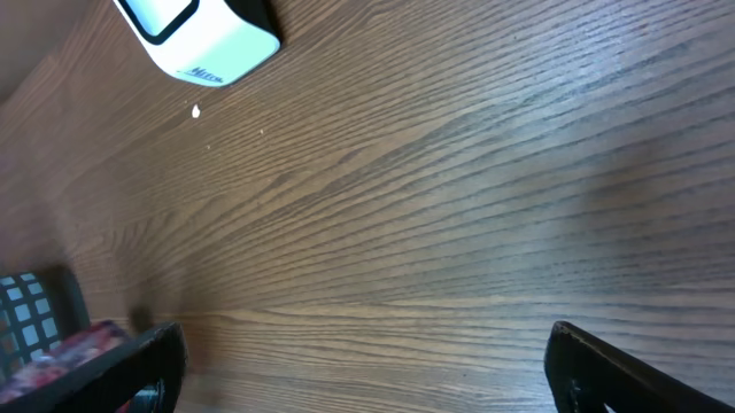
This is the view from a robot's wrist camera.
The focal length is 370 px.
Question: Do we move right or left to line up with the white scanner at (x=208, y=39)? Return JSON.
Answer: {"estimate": "left"}

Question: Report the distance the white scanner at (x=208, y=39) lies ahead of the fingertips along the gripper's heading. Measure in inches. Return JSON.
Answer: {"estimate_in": 8.4}

